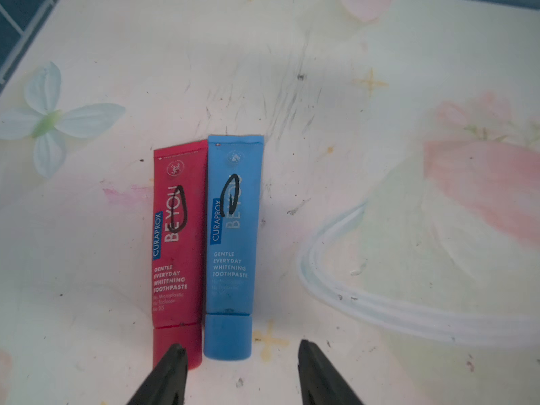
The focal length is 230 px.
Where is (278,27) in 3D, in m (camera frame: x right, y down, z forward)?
(0.006, -0.164, 0.237)

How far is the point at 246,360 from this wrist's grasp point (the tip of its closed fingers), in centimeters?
6.6

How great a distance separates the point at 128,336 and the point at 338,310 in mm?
145

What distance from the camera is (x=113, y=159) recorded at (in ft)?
0.601

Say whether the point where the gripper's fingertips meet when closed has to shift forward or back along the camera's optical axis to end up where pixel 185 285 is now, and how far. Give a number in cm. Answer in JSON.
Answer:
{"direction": "forward", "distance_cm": 4.6}

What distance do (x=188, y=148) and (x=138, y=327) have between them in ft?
0.418

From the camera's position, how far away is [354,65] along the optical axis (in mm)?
228

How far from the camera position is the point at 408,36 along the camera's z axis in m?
0.244

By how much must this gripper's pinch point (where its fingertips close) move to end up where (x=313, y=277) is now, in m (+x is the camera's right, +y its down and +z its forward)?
(0.041, -0.004, 0.072)

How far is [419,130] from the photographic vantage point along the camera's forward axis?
210 mm

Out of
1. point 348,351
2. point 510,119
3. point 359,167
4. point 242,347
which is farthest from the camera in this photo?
point 510,119

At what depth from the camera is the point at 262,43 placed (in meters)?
0.230

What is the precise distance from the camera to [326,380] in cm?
7.0

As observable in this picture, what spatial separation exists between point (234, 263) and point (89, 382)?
0.398ft

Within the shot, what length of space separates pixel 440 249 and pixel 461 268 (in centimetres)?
1.7

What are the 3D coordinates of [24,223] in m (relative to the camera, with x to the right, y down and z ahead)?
(-0.201, 0.016, 0.161)

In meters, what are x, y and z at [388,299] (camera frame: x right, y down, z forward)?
(0.080, 0.063, 0.165)

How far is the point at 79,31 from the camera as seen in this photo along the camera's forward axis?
0.740 ft

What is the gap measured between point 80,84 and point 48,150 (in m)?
0.069

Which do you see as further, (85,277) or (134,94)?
(134,94)

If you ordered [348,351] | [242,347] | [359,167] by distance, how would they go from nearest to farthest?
[242,347], [348,351], [359,167]

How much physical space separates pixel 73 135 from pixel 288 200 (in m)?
0.201

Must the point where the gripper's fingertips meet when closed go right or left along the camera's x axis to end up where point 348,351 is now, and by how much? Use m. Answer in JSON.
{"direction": "right", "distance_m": 0.062}

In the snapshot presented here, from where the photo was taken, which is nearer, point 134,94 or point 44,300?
point 44,300

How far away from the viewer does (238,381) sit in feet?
0.455

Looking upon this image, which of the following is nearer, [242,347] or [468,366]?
[242,347]

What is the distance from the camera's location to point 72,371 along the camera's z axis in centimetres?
13.3
